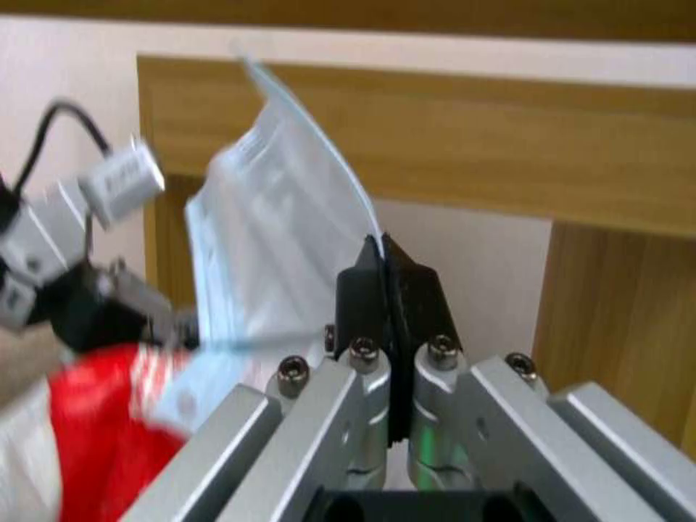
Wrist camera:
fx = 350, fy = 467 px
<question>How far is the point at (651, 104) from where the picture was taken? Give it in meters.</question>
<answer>0.286 meters</answer>
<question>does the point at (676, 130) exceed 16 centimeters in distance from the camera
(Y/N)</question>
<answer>Y</answer>
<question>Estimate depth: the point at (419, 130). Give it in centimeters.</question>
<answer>32.0 centimeters</answer>
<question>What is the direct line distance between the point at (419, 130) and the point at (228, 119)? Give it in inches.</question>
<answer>7.5 inches</answer>
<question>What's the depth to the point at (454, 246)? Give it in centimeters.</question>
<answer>78.4 centimeters</answer>
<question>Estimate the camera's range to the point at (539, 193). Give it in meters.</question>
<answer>0.310 meters</answer>
